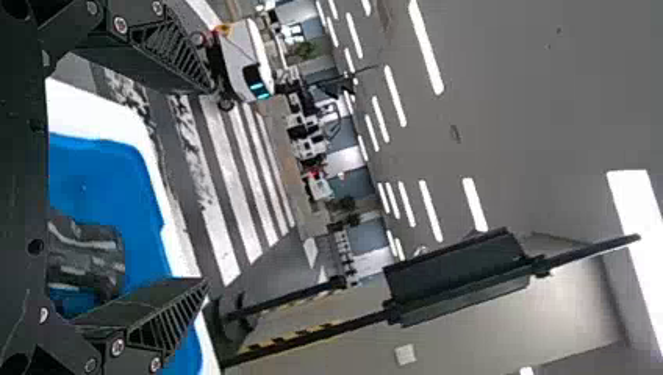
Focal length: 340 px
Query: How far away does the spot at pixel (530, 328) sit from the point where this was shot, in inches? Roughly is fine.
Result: 94 in.
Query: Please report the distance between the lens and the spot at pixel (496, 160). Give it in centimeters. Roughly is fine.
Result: 353 cm.
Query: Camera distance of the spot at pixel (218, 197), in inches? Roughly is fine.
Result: 120 in.
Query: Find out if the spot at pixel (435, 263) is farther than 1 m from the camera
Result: Yep.
